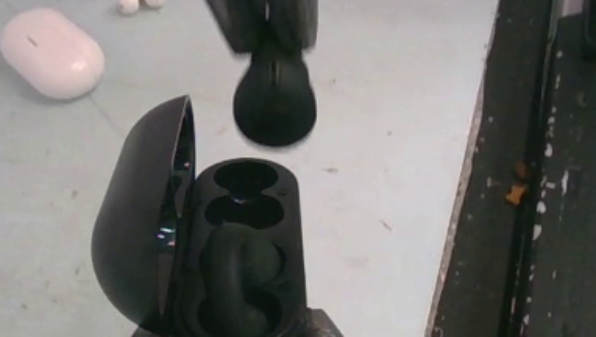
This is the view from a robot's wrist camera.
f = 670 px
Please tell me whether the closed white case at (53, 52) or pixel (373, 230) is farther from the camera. The closed white case at (53, 52).
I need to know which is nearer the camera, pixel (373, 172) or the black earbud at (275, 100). The black earbud at (275, 100) is closer to the camera.
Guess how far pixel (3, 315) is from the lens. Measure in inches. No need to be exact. That's 10 in.
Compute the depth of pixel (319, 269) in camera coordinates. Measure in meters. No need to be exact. Its depth is about 0.28 m.
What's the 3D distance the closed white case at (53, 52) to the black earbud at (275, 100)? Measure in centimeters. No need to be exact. 25 cm
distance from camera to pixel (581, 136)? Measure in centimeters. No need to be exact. Roughly 31 cm from the viewpoint.
